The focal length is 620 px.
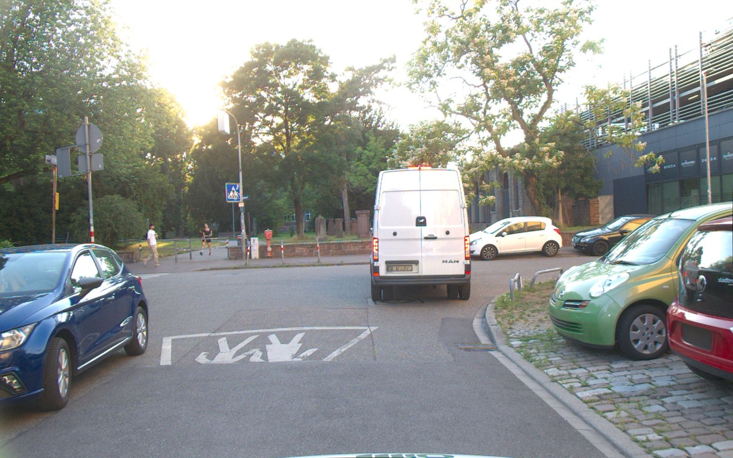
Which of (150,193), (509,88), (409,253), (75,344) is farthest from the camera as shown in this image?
(150,193)

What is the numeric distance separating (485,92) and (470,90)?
1.95 meters

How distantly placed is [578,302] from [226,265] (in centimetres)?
2142

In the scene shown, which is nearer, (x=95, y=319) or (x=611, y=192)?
(x=95, y=319)

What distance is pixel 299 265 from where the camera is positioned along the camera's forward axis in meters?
25.2

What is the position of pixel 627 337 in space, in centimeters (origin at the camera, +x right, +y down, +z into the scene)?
(276, 116, 667)

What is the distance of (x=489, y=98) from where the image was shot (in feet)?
87.3

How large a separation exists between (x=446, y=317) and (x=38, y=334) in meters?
6.93

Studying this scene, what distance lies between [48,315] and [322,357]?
310cm

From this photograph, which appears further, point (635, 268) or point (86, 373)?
point (635, 268)

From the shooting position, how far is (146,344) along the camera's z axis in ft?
26.0

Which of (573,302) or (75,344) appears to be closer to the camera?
(75,344)

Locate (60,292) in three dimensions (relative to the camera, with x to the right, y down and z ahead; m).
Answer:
(-2.92, 0.60, 5.77)

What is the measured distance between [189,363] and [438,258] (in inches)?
221

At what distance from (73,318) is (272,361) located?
2354 mm

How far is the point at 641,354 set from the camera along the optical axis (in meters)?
6.63

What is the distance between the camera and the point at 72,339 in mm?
5671

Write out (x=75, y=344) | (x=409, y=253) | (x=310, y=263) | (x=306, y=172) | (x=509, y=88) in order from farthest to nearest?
(x=306, y=172), (x=310, y=263), (x=509, y=88), (x=409, y=253), (x=75, y=344)

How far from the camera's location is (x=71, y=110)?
101 feet

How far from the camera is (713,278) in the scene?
5019mm

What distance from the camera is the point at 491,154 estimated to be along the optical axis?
25212mm

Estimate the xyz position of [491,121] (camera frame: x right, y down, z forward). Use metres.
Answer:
(4.92, -4.11, 25.61)

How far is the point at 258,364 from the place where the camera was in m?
7.25
